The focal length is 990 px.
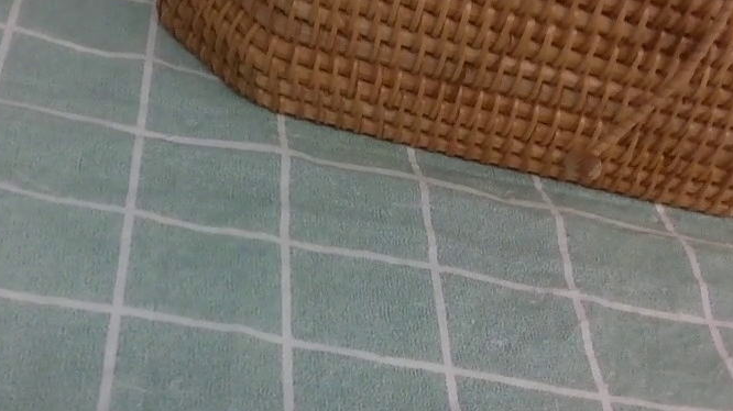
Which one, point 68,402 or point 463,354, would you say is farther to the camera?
point 463,354

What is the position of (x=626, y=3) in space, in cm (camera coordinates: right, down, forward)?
(8.0, -6.2, 33.1)

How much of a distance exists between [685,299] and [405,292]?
4.43 inches

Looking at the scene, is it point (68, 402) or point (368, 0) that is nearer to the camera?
point (68, 402)

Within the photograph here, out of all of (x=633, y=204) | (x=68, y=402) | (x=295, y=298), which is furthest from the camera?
(x=633, y=204)

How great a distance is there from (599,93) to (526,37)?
3.5 centimetres

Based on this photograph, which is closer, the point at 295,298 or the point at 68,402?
the point at 68,402

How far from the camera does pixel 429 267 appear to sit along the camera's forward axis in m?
0.338

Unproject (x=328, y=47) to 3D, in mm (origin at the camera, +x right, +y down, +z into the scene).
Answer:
(-13, -52, 334)

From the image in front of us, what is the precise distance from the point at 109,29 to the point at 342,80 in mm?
100

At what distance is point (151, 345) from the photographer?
269 mm

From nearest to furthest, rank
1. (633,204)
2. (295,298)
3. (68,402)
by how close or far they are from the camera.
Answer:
(68,402), (295,298), (633,204)

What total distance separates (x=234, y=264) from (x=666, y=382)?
0.477ft

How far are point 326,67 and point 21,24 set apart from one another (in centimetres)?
11.8

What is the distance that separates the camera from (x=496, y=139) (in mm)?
364

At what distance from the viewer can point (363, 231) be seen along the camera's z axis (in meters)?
0.339

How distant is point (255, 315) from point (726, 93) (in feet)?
0.584

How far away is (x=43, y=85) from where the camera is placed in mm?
341

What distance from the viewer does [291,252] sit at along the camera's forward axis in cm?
31.9

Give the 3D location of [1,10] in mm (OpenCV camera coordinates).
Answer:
(-136, -74, 367)

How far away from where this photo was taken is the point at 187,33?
1.214 ft

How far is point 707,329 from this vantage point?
36.5cm

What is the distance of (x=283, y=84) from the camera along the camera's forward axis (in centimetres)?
34.7
